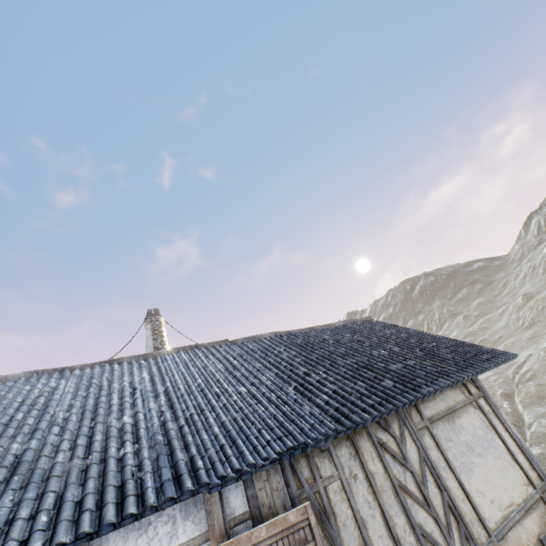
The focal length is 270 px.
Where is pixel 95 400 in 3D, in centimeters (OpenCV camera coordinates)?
(-319, 229, 490)

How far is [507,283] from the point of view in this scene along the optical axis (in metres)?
72.4

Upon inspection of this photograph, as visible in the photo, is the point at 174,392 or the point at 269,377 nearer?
the point at 174,392

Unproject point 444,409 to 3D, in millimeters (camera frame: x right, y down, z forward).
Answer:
(3572, 2845, 5672)

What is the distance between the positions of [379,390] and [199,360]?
4.09 metres

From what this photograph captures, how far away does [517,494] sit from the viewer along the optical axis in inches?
201

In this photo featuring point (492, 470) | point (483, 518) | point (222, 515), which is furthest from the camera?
point (492, 470)

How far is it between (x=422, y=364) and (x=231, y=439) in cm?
479

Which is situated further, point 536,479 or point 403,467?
point 536,479

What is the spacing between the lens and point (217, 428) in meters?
4.00

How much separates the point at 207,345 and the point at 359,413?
4.61 m

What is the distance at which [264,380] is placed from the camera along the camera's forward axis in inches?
215

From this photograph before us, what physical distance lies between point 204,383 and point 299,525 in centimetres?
287

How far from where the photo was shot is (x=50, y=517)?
8.82 ft

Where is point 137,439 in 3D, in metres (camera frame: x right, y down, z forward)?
(-1.88, 2.32, 3.80)

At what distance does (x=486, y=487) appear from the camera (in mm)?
4961

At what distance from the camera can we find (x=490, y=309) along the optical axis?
66.6m

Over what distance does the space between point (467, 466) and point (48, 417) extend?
7.33 m

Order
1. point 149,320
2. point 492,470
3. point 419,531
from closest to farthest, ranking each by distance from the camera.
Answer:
1. point 419,531
2. point 492,470
3. point 149,320

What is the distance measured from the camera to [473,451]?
5336mm

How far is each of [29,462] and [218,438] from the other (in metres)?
2.31

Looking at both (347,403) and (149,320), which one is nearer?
(347,403)

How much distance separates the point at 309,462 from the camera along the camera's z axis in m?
4.13
